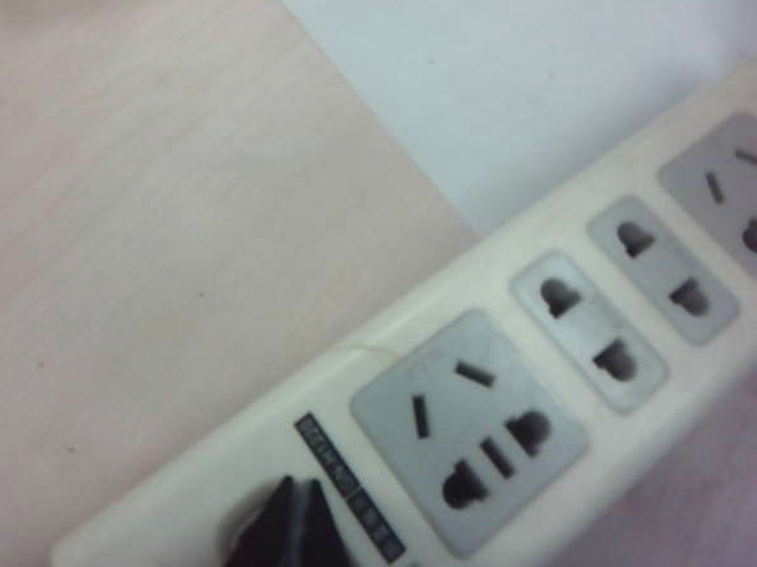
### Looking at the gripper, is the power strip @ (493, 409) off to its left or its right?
That's right.

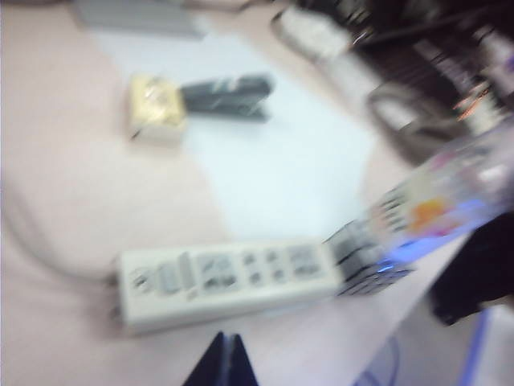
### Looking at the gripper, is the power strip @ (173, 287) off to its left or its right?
That's left.

